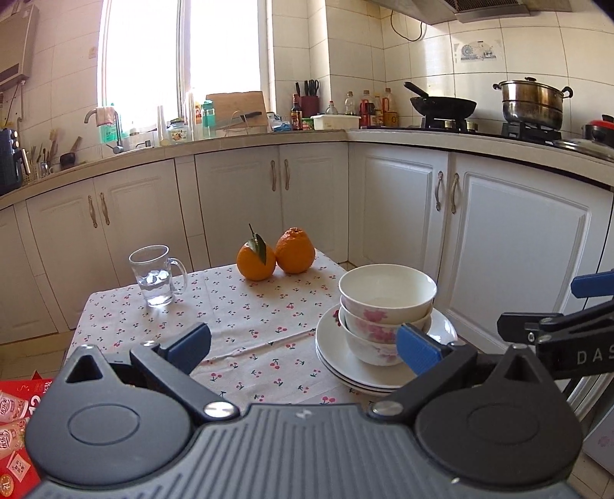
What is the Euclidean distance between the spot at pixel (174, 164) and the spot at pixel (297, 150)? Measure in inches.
22 inches.

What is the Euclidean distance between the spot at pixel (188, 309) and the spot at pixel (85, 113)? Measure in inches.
59 inches.

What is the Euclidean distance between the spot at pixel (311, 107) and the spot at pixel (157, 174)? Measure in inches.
40 inches.

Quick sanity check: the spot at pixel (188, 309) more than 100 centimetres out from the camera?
No.

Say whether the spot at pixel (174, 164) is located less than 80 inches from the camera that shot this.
Yes.

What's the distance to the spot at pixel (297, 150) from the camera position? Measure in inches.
50 inches.

